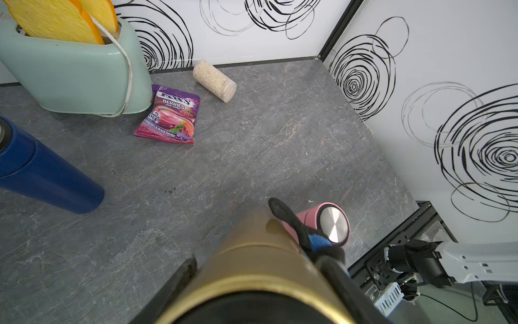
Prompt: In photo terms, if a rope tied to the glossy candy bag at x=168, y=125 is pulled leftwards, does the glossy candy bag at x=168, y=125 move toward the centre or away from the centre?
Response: Away from the centre

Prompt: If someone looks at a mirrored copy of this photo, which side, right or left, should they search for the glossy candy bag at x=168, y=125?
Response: Right

